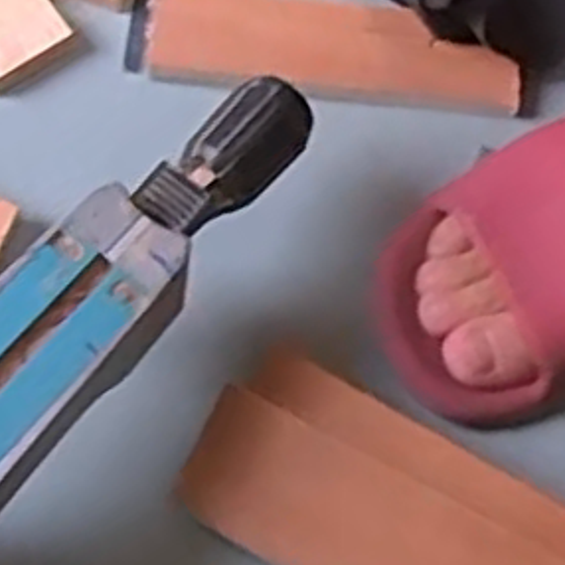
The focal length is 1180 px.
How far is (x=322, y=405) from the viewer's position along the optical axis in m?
0.52

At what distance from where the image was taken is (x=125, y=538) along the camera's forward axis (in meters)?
0.54

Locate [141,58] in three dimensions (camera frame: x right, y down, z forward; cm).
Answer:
(-7.4, -11.8, 61.3)

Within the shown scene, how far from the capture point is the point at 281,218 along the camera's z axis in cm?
59.1

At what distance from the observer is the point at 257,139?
0.52 m

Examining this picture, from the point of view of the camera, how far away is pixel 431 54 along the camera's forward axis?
621mm

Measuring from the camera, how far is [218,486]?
50.5 centimetres

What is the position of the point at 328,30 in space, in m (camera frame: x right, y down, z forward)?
(0.024, -0.131, 0.617)

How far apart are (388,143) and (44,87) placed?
0.588ft

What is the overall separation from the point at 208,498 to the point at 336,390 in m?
0.07

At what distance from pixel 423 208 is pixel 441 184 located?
38 millimetres

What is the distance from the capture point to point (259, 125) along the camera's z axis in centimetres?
51.9

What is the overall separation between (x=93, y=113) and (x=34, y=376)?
0.20 metres

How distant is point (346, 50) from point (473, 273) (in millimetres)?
139

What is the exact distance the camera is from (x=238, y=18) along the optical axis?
2.030 feet

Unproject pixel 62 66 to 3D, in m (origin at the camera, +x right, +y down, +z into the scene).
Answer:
(-0.115, -0.113, 0.606)

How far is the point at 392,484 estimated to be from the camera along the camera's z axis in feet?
1.67
